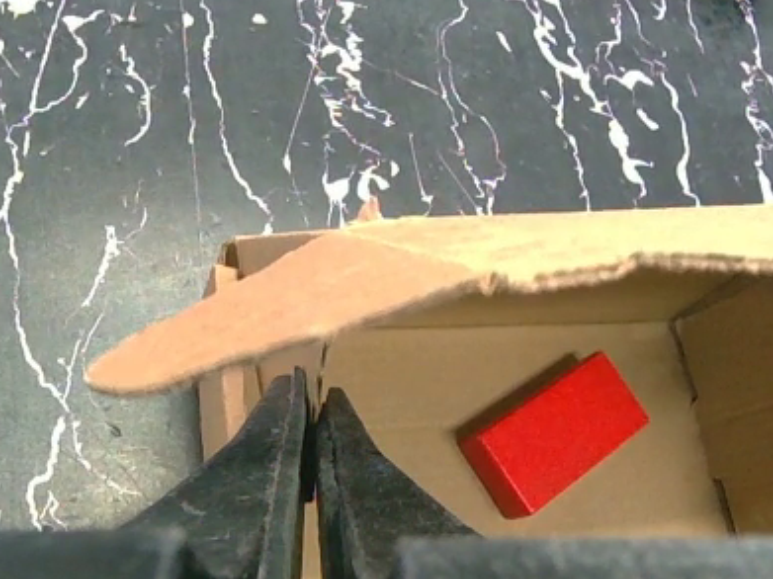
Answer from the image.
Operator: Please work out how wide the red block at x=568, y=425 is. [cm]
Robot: 3.1 centimetres
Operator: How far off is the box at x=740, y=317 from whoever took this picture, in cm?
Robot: 25.6 centimetres
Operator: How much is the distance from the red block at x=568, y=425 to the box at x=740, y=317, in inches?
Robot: 2.8 inches
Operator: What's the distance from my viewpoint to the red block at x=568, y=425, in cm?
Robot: 24.6 centimetres
